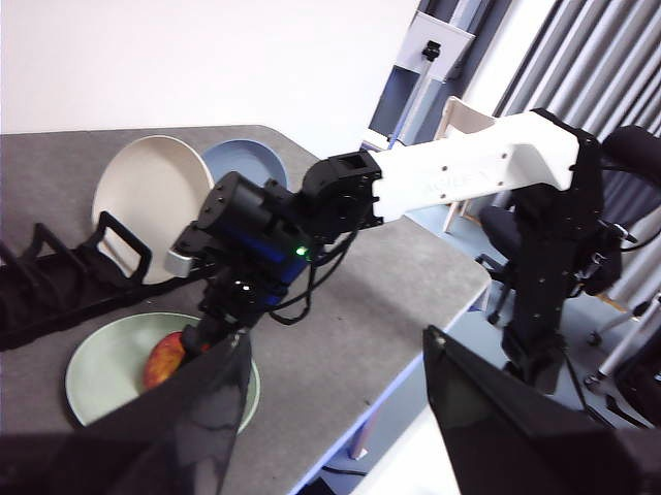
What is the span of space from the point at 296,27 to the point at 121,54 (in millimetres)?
518

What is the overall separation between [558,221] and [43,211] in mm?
707

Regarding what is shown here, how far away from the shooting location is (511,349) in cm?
68.8

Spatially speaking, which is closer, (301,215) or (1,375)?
(301,215)

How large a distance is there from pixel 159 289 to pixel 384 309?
1.243 feet

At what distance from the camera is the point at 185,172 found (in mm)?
635

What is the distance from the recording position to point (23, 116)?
844 millimetres

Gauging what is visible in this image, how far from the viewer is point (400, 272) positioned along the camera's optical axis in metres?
0.960

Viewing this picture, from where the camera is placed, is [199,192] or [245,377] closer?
[245,377]

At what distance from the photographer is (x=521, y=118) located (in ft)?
1.544

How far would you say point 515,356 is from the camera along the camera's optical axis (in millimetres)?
675

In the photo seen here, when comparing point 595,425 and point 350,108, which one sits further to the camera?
point 350,108

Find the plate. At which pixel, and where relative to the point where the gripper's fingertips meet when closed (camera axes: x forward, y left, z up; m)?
(104, 361), offset (0.390, 0.258, -0.099)

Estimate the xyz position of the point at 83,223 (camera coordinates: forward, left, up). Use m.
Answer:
(0.717, 0.387, 0.038)

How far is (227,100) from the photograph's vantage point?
1.237 m

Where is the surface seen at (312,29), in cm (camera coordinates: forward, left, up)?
(133.1, 7.2, 62.0)

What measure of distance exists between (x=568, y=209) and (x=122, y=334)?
20.60 inches

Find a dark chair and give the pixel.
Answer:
(630, 197)

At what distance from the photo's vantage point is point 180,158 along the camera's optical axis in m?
0.635
